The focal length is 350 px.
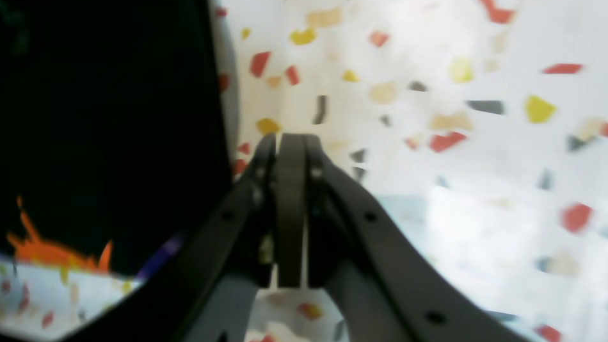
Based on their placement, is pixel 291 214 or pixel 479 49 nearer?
pixel 291 214

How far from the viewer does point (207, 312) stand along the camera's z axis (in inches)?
2.38

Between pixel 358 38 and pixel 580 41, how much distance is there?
0.09 metres

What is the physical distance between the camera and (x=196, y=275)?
0.07 m

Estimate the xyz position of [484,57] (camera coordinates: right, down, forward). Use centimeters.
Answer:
(8.0, -5.0, 16.0)

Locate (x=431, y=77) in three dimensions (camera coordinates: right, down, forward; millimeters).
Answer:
(59, -43, 167)

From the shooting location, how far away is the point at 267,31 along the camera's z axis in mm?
184

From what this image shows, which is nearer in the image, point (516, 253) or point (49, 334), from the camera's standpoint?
point (516, 253)

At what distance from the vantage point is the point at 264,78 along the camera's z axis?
188mm

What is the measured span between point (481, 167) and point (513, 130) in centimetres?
2.1

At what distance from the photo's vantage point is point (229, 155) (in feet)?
0.63

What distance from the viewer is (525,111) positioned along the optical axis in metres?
0.16

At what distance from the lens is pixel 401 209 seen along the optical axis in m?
0.18

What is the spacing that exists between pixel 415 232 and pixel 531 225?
5.2cm

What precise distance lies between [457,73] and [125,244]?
0.685ft

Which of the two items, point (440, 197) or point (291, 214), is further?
point (440, 197)

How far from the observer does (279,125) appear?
0.19 meters
